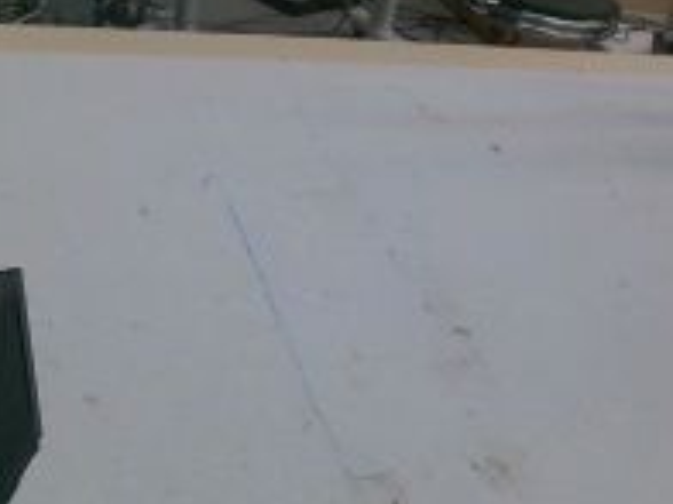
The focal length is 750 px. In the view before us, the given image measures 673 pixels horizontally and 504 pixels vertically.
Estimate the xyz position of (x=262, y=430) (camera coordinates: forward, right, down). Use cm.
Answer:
(20.4, -2.0, 4.9)

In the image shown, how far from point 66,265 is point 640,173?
282 millimetres

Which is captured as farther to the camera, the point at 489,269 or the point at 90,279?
the point at 489,269

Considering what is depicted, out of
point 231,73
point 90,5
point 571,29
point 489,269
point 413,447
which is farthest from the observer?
point 90,5

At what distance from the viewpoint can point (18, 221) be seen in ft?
0.835

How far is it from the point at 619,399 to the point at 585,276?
6.5cm

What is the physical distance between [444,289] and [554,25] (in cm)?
112.8

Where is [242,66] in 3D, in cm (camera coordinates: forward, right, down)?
(38.9, -5.0, -9.7)

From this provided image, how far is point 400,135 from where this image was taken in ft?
1.181

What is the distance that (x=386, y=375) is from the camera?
0.754ft

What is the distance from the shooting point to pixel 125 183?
28.5 centimetres

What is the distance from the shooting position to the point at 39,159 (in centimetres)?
28.6

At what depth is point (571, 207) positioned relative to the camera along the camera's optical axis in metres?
0.338

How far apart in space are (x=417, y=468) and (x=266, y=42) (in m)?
0.322

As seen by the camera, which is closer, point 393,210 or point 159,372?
point 159,372

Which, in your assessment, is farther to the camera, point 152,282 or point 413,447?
point 152,282

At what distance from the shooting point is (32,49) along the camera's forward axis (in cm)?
39.4

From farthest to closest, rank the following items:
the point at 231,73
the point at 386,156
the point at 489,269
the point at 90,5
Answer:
the point at 90,5 > the point at 231,73 > the point at 386,156 > the point at 489,269

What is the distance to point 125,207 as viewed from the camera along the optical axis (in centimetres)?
27.3

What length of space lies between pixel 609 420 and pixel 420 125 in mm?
186

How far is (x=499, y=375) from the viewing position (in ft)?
0.788

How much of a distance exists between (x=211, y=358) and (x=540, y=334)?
115 mm

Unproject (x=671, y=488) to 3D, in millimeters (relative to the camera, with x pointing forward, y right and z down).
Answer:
(216, 97, 68)
